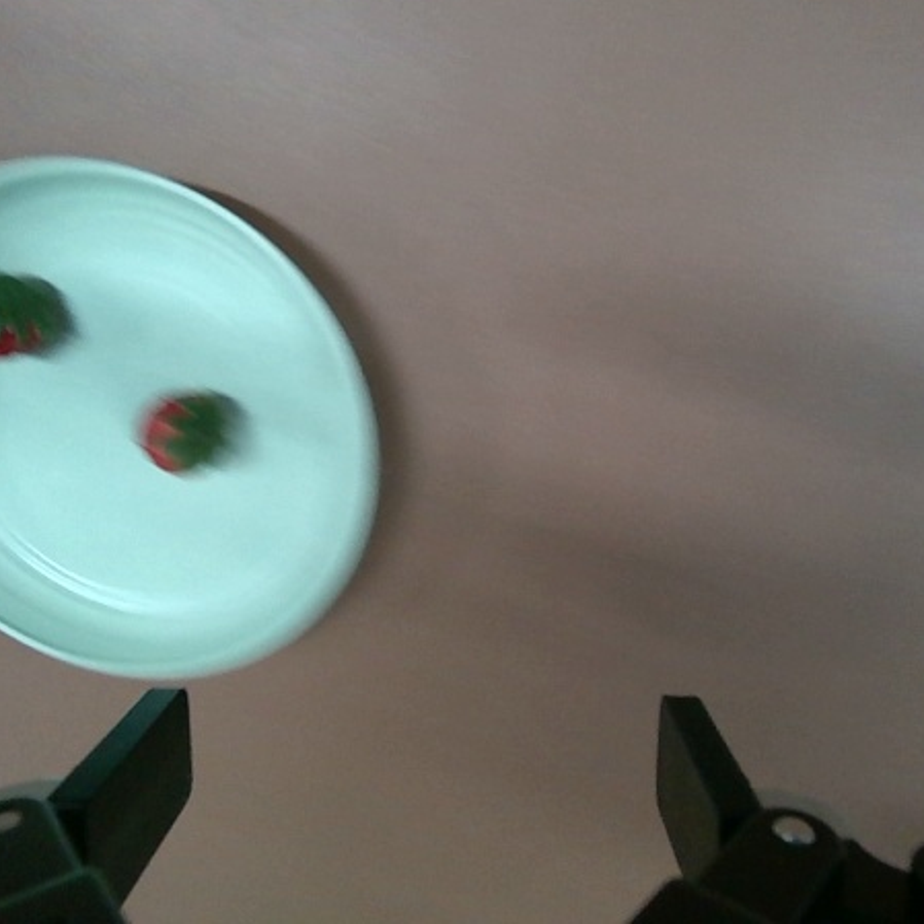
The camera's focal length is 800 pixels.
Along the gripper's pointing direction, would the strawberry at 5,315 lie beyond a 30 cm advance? no
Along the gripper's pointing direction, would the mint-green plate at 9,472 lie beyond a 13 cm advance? yes
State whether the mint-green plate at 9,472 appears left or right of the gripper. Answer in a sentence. Horizontally, the mint-green plate at 9,472 is offset from the gripper to the left.
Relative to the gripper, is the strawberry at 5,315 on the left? yes
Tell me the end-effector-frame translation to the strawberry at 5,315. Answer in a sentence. Move the gripper 15.9 cm left, 9.5 cm up and 12.8 cm forward.
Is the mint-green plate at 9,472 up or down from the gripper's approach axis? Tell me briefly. Shift up.
